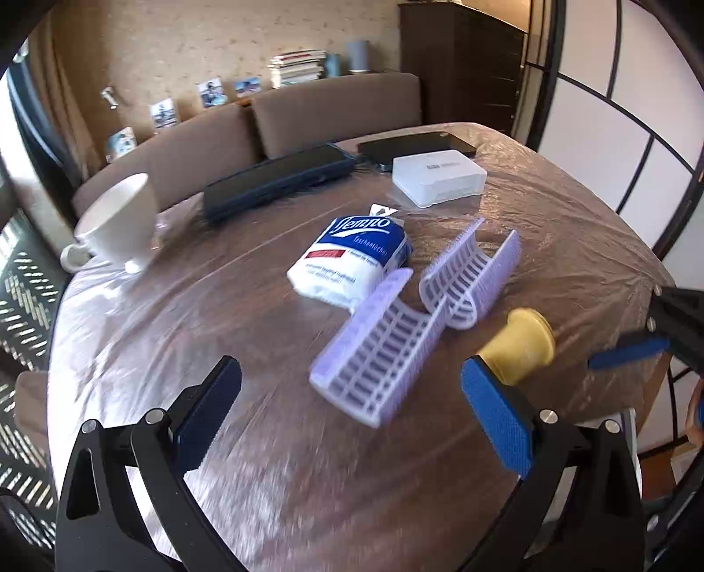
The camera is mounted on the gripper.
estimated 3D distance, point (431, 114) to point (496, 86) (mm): 519
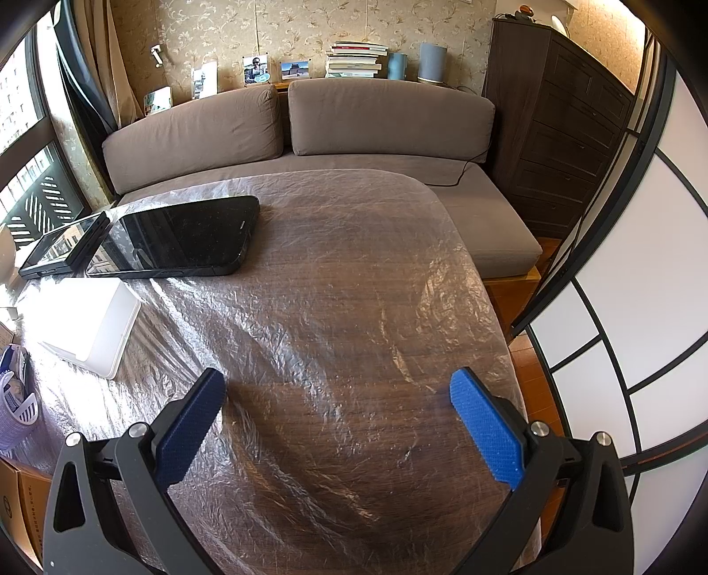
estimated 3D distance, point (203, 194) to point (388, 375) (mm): 229
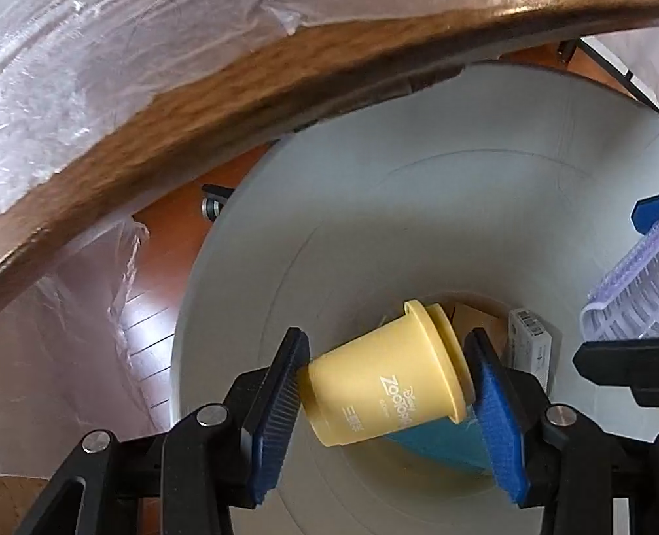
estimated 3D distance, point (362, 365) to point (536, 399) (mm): 42
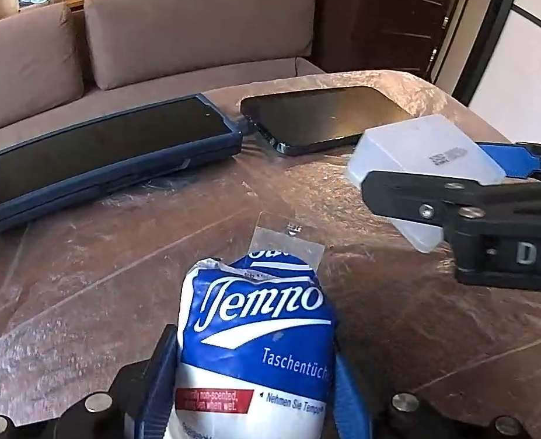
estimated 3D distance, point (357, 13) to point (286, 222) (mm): 1413
